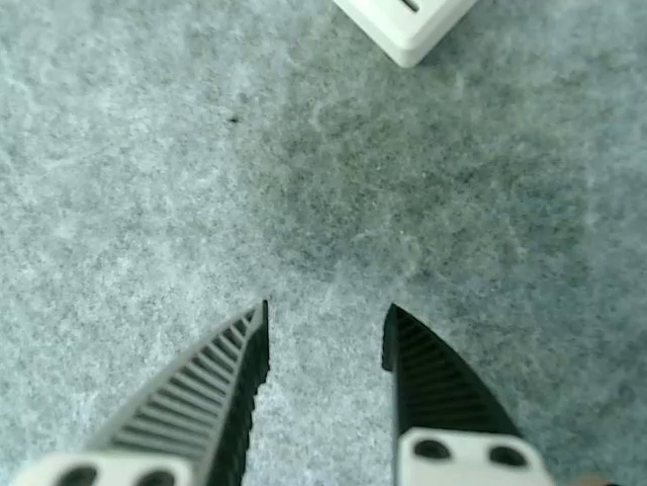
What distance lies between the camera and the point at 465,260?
0.138 metres

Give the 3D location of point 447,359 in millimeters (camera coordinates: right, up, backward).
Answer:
(28, -26, -102)

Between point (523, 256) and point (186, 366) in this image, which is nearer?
point (186, 366)

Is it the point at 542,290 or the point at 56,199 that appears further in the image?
the point at 56,199

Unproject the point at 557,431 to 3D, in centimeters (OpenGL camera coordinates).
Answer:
(7.1, -5.7, -13.8)

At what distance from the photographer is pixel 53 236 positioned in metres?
0.167

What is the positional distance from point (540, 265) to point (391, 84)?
6.8 centimetres

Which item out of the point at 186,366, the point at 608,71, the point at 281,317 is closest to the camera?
the point at 186,366

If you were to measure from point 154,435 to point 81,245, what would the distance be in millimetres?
106

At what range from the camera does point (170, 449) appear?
78 mm

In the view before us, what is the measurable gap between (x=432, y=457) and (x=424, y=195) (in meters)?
0.080

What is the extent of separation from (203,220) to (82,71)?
0.065m

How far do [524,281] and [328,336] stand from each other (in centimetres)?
6.2

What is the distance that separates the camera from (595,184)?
0.127 m

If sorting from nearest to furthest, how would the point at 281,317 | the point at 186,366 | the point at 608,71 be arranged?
the point at 186,366
the point at 608,71
the point at 281,317

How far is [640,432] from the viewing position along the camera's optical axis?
13.4 cm

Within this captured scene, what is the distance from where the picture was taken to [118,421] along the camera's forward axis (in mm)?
84

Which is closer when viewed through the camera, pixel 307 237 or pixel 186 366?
pixel 186 366

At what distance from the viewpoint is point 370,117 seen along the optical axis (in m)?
0.138

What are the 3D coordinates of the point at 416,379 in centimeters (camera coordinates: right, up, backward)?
(2.0, -2.8, -9.5)

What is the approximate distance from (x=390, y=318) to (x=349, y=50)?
0.261 ft

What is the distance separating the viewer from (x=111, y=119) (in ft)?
0.512

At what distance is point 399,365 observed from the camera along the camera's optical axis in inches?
3.95
